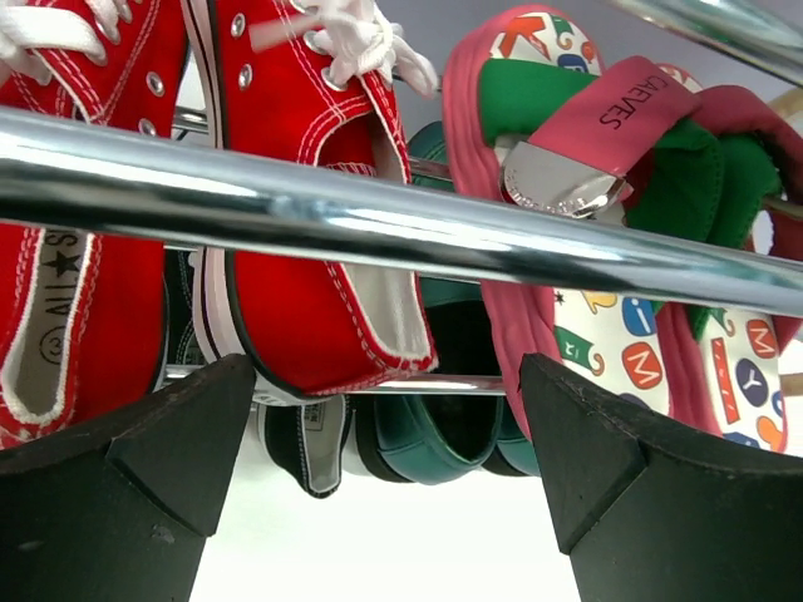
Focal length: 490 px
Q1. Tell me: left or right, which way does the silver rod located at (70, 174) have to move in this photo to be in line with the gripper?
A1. right

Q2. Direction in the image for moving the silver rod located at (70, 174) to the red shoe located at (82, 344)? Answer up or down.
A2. down

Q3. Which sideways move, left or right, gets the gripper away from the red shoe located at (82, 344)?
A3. right

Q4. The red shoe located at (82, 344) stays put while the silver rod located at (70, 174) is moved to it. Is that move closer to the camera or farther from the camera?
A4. farther

